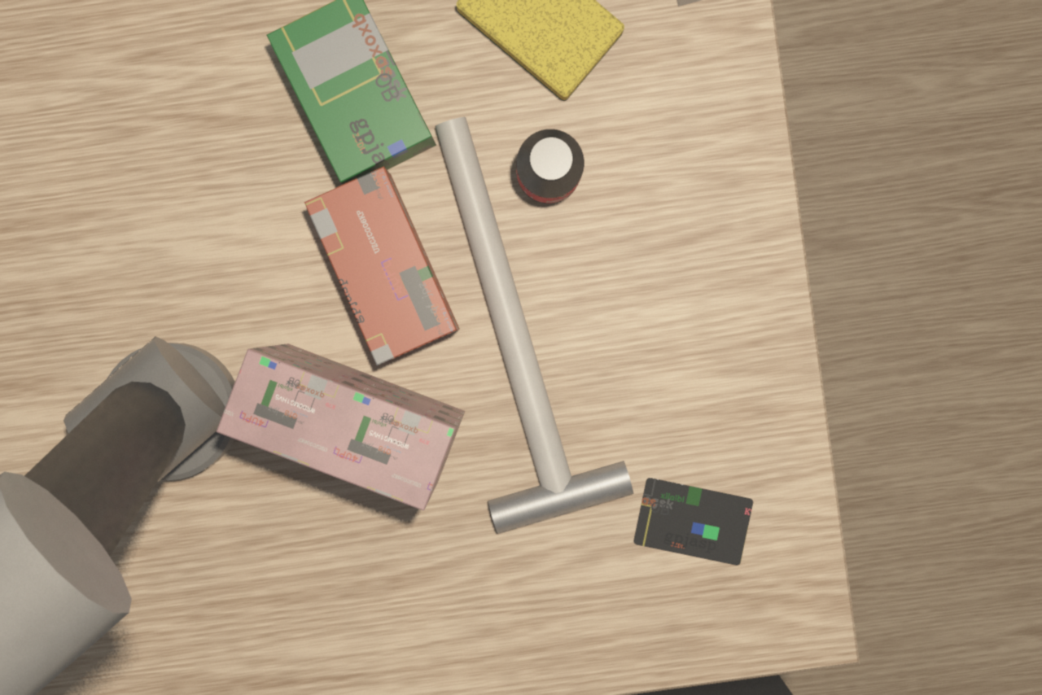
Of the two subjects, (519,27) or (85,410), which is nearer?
(85,410)

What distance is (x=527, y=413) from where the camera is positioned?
1.359 metres

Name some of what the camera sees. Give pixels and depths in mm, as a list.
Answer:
- card [693, 521]: 1383 mm

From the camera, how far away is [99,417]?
3.559 feet

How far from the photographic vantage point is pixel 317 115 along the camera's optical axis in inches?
51.43

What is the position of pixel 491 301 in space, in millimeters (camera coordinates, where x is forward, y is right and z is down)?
(1359, -23, -35)

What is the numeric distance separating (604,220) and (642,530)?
0.245m

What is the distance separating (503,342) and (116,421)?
375 millimetres

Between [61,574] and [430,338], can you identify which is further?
[430,338]

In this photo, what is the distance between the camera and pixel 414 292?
51.47 inches

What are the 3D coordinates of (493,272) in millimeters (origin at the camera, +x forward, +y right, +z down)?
(1354, -21, -58)

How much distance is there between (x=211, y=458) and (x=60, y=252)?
0.668ft

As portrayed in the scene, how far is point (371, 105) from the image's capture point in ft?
4.285

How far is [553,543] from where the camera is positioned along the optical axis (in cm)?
138.4

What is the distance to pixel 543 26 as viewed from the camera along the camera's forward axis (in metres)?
1.345

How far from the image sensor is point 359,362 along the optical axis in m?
1.381

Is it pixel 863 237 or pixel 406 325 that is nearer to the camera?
pixel 406 325

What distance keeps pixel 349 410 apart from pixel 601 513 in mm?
287
